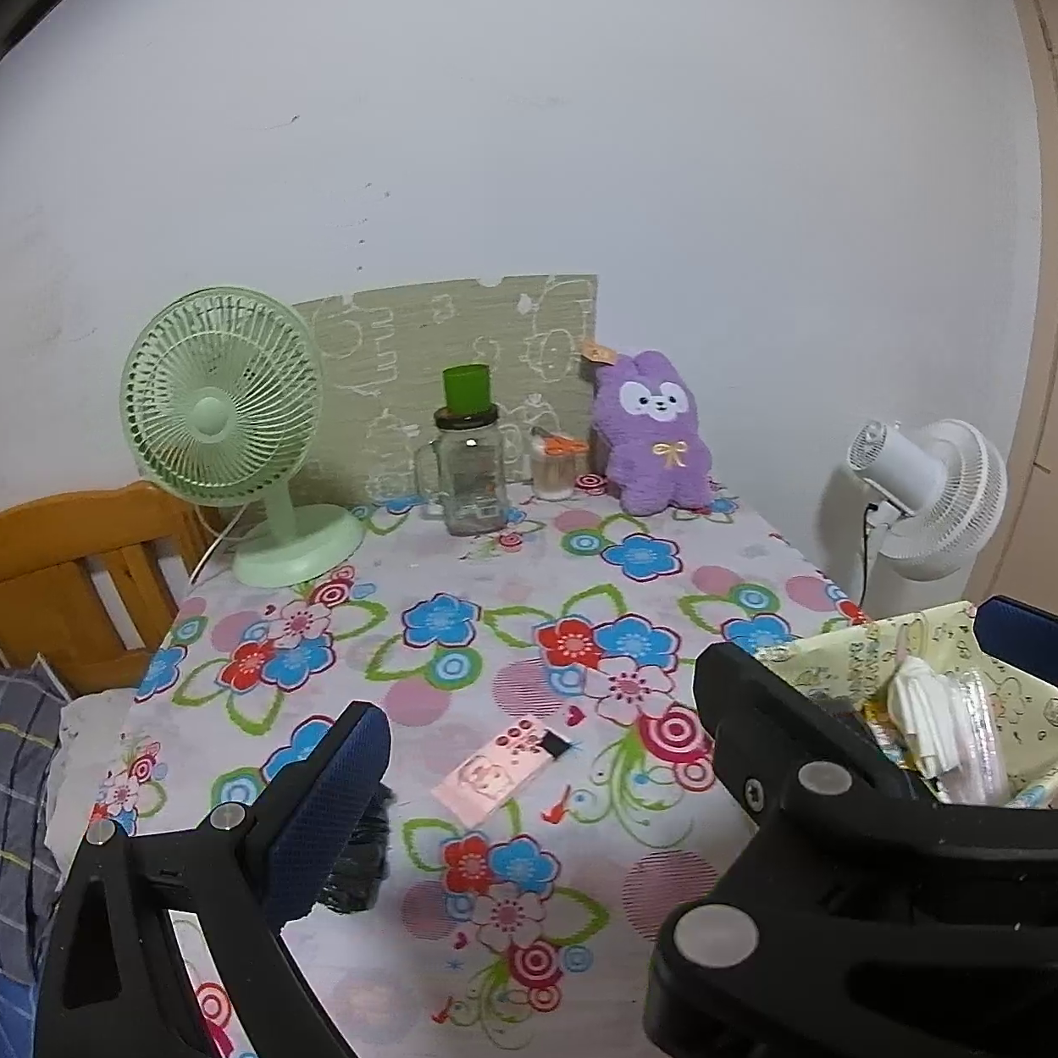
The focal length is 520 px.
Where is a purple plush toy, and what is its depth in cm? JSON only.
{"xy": [641, 409], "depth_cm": 61.4}
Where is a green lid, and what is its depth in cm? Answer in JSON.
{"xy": [467, 382], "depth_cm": 50.9}
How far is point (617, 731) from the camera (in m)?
0.35
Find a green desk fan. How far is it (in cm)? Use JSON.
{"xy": [222, 390], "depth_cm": 34.1}
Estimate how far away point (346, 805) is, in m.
0.09
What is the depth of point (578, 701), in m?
0.37
